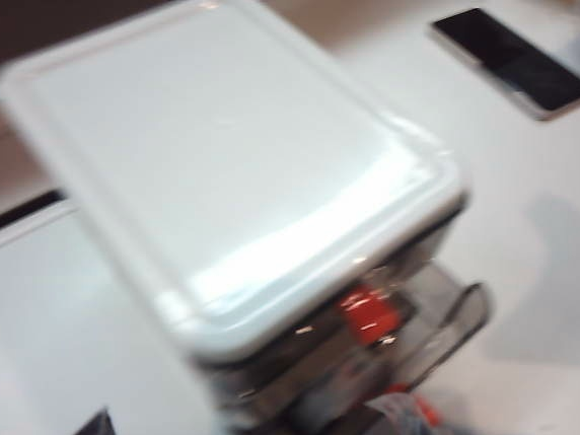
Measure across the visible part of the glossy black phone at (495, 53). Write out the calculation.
True span ≈ 16.1 cm
Edge pixels: (445, 18), (570, 106)
Span in pixels = √((570 − 445)² + (106 − 18)²) = 153 px
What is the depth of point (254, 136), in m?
0.183
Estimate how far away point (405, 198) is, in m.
0.167
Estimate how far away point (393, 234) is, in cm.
15.9
